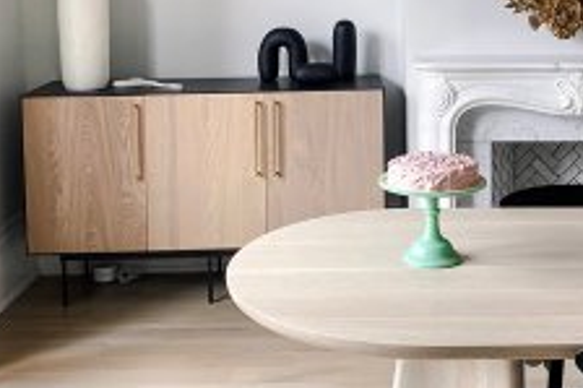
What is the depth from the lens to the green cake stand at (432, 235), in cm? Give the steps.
Edge pixels: (380, 180), (482, 180)
Physical span across the line of sight ≈ 22.1 cm
Span in the image = 482 - 380 = 102 px
Focal length ≈ 1010 px
Distance from the camera = focal length * physical span / span in the image = 1010 * 22.1 / 102 = 218.8 cm
